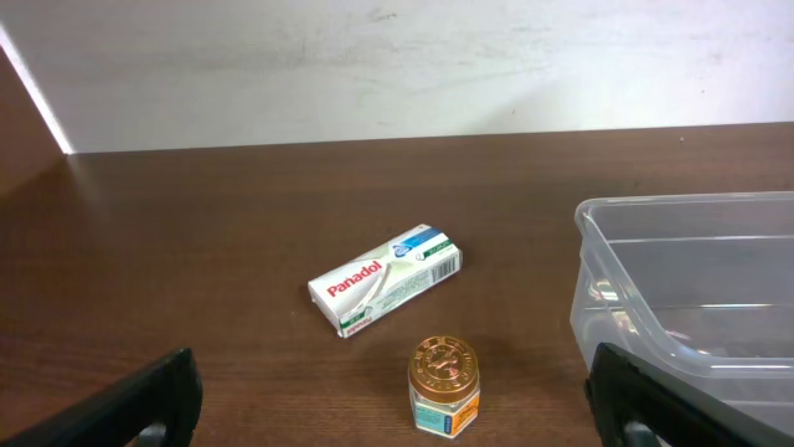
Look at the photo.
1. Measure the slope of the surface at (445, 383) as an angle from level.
Approx. 20 degrees.
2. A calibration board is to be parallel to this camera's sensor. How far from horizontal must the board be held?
Approx. 56 degrees.
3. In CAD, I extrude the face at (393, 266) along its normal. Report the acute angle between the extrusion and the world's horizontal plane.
Approx. 74 degrees.
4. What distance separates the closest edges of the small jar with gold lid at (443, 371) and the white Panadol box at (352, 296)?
Approx. 3.0 in.
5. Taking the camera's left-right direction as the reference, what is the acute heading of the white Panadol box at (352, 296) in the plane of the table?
Approx. 36 degrees.
